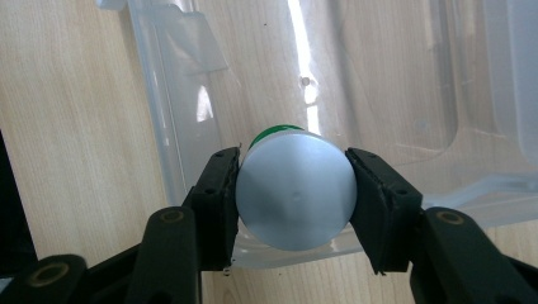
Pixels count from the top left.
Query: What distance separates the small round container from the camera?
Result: The depth is 8.6 cm.
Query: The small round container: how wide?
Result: It measures about 3.8 cm.
